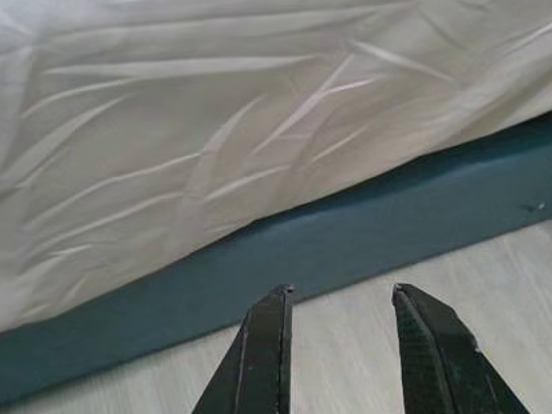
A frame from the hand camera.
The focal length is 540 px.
Query: If I'm looking through this camera, how far away is the surface at (433, 144) (metres)? A rough figure will do.
Result: 0.40 m
Query: Order the surface at (432, 359) and the surface at (318, 74) by distance to the camera: which is closest?
Result: the surface at (432, 359)
Query: For this photo, is the surface at (446, 286) or the surface at (114, 185) closer to the camera?
Result: the surface at (114, 185)
Query: Estimate depth: the surface at (142, 225). In metres, please. A rough figure will do.
Result: 0.34 m
Query: Range to the surface at (294, 43) (metres)? A rough figure will do.
Result: 0.28 m
